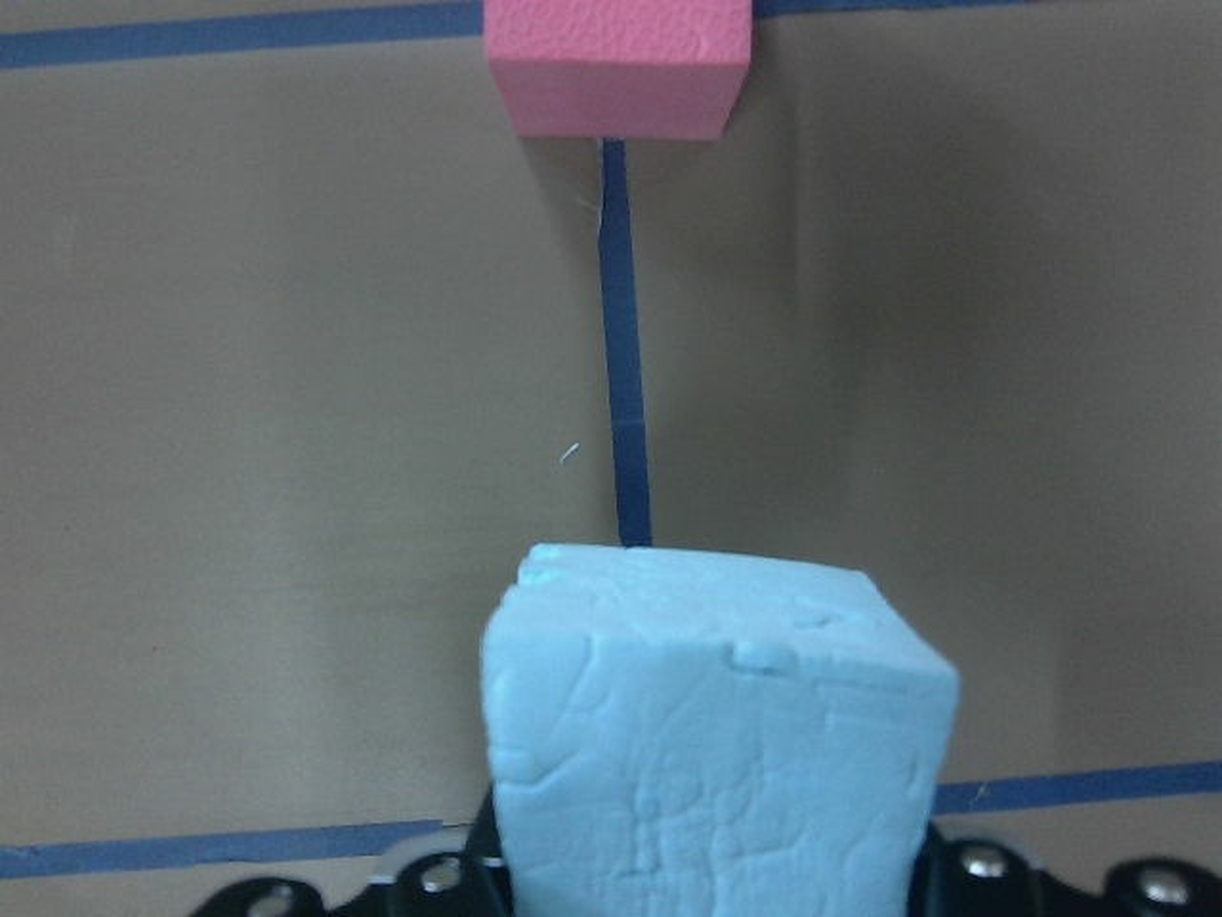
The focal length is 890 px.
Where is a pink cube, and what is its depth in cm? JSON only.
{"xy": [583, 67], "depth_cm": 20.3}
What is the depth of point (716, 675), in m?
0.115
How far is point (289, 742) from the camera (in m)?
0.270
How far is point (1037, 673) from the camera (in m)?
0.270
